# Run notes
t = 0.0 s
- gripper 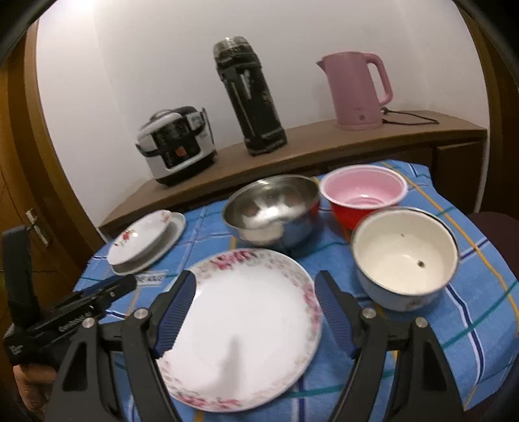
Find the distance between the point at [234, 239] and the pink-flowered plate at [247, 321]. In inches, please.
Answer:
5.8 inches
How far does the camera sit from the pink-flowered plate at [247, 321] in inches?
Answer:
6.9 inches
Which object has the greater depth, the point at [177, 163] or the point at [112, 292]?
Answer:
The point at [177, 163]
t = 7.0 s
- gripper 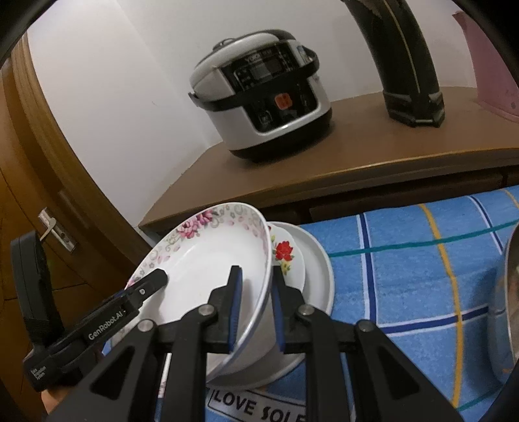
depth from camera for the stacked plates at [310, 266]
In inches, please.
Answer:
7.3 inches
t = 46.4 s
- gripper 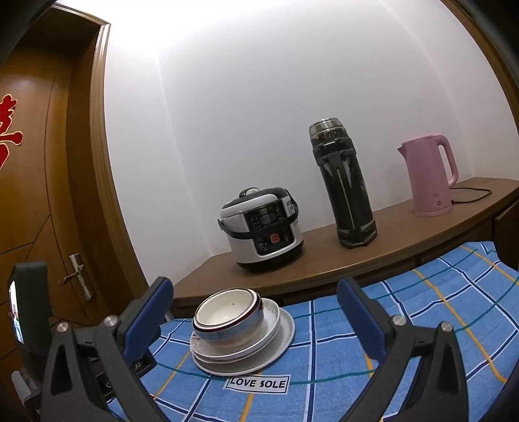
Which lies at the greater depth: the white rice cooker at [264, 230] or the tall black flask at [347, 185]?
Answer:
The white rice cooker
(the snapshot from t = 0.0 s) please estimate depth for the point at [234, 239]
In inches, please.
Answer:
11.9 inches
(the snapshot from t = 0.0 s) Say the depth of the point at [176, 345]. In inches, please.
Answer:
6.4 inches
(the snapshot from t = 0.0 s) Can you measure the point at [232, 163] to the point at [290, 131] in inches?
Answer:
11.3 inches
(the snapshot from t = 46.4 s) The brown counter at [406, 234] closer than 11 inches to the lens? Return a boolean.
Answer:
False
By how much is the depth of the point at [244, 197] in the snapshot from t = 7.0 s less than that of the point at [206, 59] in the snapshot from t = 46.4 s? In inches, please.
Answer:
18.3 inches
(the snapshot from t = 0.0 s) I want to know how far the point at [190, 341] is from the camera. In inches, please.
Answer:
6.6 inches
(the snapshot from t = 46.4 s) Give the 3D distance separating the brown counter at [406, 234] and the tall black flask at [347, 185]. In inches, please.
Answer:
8.0 inches
